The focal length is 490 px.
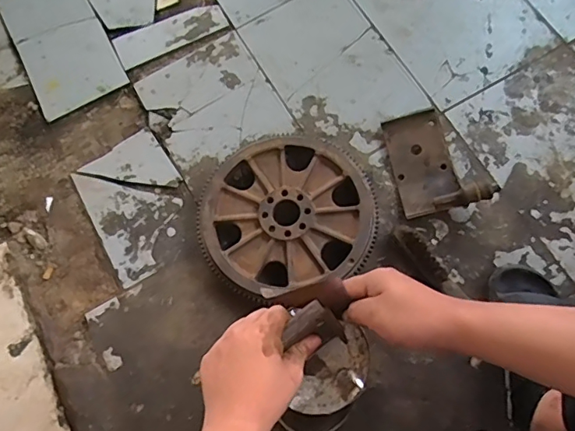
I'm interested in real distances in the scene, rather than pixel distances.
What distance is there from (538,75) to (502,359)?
0.68 meters

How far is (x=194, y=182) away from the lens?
92.5 cm

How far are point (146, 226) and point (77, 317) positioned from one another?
0.662ft

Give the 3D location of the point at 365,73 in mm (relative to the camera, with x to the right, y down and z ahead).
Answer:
(151, -277, 948)

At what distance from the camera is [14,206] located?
934 mm

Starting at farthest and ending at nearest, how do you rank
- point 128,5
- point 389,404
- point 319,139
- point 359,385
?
point 128,5, point 319,139, point 389,404, point 359,385

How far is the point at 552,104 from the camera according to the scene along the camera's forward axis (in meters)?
0.88

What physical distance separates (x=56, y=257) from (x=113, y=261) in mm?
115

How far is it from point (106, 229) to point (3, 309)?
0.23 metres

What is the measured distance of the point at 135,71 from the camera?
38.77 inches

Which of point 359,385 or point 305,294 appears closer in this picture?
point 305,294

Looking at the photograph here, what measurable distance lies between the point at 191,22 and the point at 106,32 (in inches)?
6.99

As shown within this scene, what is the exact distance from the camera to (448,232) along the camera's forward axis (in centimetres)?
85.5

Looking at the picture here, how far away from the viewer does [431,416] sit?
2.557 feet

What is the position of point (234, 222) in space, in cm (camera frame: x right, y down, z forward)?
(-9.5, 1.3, 86.4)

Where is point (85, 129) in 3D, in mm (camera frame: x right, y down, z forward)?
(-401, -171, 965)

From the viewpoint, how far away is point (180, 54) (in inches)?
38.92

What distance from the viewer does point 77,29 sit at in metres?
1.00

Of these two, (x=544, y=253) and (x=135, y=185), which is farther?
(x=135, y=185)

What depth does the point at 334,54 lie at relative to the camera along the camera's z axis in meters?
0.96

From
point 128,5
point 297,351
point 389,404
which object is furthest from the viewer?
point 128,5

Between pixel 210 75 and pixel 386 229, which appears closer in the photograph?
pixel 386 229

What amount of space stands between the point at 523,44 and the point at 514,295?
1.612ft
